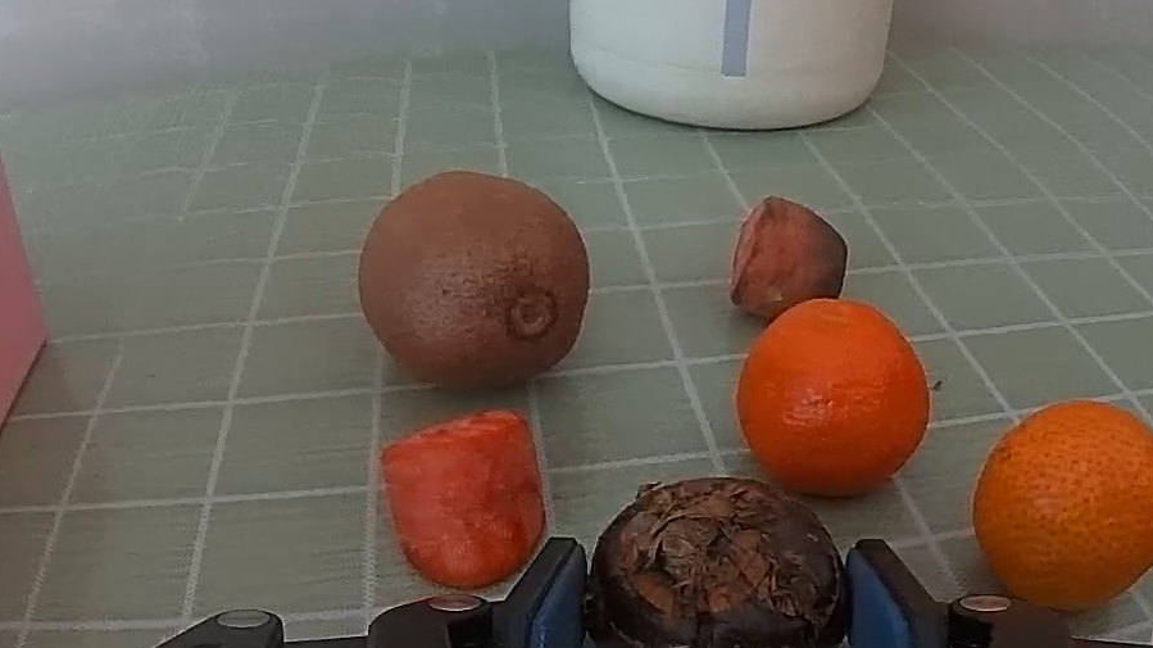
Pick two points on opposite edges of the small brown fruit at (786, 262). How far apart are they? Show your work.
True size ≈ 2.7 cm
Edges: (735, 248), (843, 279)
Size in pixels = √((843 − 735)² + (279 − 248)²) = 112 px
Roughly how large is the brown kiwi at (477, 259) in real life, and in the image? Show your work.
True size ≈ 4.7 cm
Edges: (455, 387), (492, 175)
Size in pixels = √((492 − 455)² + (387 − 175)²) = 215 px
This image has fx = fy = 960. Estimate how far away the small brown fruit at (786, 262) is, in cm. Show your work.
Depth = focal length × true size / size in pixels = 960 × 2.7 / 112 = 23.1 cm
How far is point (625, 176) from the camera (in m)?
0.309
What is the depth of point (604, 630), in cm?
13.4
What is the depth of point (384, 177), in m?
0.299
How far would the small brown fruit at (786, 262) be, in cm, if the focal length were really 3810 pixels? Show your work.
Depth = focal length × true size / size in pixels = 3810 × 2.7 / 112 = 91.8 cm
